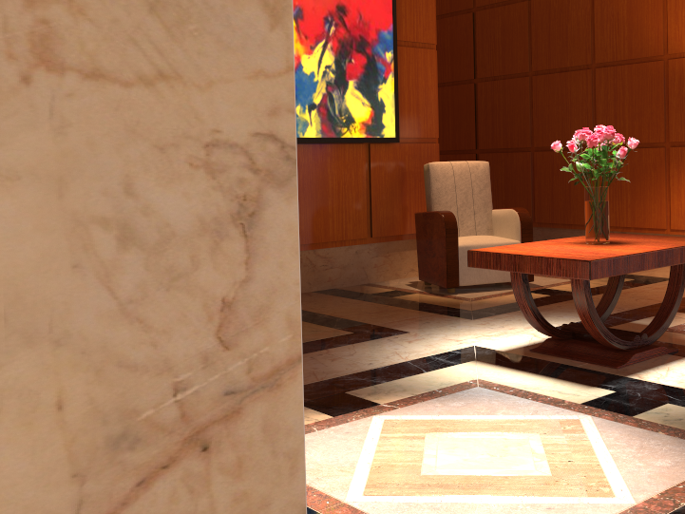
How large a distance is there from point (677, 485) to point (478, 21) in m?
7.51

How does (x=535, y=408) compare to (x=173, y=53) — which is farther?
(x=535, y=408)

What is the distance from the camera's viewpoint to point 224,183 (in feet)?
1.94

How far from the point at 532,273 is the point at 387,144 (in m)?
3.21

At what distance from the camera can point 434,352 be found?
14.2 feet

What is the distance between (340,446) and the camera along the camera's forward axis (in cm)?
297

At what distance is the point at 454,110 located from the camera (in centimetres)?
963

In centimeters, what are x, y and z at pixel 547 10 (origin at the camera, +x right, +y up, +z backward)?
(212, 254, -842)

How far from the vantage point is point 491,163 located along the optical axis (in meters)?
9.26

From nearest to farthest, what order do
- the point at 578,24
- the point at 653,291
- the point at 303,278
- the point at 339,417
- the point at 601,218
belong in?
1. the point at 339,417
2. the point at 601,218
3. the point at 653,291
4. the point at 303,278
5. the point at 578,24

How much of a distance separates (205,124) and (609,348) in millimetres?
3779

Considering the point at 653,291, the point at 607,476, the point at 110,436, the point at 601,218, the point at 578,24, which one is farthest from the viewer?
the point at 578,24

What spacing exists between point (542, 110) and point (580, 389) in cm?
558

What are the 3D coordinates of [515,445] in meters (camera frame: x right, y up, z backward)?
(0.59, -0.64, -2.89)

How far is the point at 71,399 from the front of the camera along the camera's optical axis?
538 mm

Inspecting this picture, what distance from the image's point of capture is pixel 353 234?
6642mm

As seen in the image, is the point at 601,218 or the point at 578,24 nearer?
the point at 601,218

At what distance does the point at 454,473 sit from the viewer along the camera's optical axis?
2.66 m

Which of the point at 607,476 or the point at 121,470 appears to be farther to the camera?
the point at 607,476

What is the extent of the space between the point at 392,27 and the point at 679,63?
2.72 m

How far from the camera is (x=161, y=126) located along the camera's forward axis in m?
0.56

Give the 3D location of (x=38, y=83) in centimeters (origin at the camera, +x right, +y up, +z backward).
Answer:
(-18, 10, -51)

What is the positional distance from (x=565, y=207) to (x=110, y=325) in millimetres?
8336
